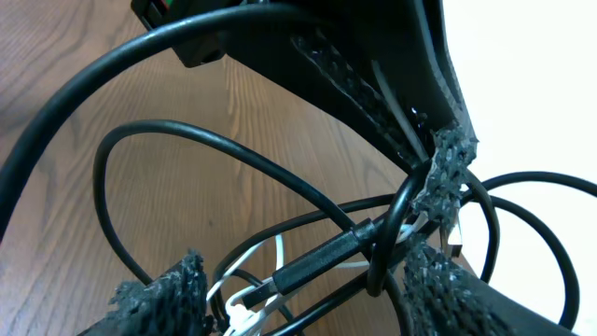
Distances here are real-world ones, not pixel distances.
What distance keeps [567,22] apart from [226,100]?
495 mm

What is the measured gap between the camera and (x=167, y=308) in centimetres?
7.2

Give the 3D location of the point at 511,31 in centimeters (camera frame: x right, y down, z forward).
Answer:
(32.6, -20.4, 45.2)

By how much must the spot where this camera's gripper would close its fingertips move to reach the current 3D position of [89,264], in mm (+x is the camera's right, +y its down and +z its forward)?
(-177, 49, 162)

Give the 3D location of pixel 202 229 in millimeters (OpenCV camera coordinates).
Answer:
(-100, 67, 325)

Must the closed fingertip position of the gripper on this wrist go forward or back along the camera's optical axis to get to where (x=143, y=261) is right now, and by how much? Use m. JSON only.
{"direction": "forward", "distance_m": 0.182}

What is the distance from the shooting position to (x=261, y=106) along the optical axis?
55.0 centimetres

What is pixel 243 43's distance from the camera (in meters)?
0.077

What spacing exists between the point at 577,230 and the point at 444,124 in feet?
1.336

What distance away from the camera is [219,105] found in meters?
0.501

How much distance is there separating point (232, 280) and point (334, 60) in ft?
0.886

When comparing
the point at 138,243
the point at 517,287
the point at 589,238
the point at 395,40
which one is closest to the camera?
the point at 395,40

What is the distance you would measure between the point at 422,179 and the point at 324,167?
0.405 meters

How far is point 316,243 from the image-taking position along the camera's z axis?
1.222 feet

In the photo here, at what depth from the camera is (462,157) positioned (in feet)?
0.275

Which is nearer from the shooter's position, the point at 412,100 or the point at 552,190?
the point at 412,100

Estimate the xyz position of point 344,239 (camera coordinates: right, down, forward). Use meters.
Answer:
(0.015, 0.022, 0.092)

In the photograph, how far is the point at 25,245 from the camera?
0.249 metres

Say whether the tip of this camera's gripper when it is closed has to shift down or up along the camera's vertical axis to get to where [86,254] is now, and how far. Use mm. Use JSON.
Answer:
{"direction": "down", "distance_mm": 42}

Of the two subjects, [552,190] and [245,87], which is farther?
[245,87]

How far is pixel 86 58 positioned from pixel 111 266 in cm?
35.1

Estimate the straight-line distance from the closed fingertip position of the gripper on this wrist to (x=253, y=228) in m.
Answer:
0.264

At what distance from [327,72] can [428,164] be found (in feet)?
0.130

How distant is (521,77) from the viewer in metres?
0.428

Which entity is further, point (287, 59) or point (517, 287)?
point (517, 287)

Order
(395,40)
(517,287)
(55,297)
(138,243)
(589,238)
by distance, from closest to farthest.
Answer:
(395,40) → (55,297) → (138,243) → (589,238) → (517,287)

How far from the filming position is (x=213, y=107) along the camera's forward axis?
1.606 ft
